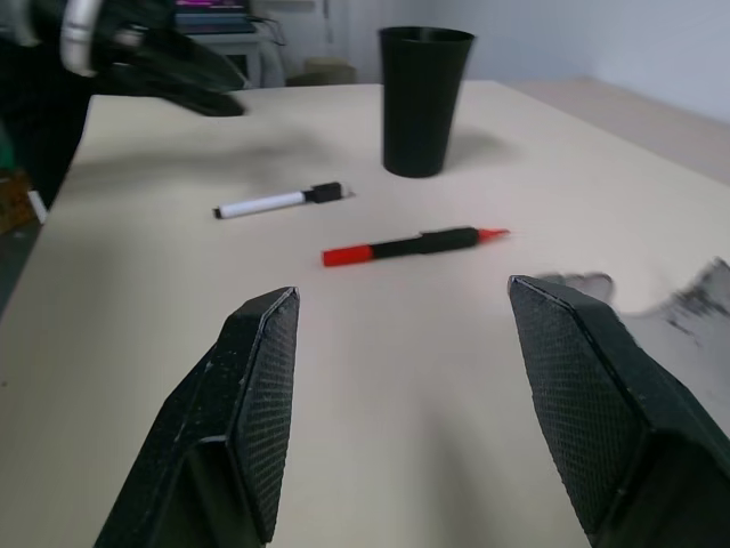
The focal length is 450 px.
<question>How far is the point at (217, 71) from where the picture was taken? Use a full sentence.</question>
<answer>The point at (217, 71) has a depth from the camera of 12.2 in.</answer>
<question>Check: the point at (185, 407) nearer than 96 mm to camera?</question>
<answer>Yes.</answer>
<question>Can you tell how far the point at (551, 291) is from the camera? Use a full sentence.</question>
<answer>The range from the camera to the point at (551, 291) is 3.4 in.</answer>
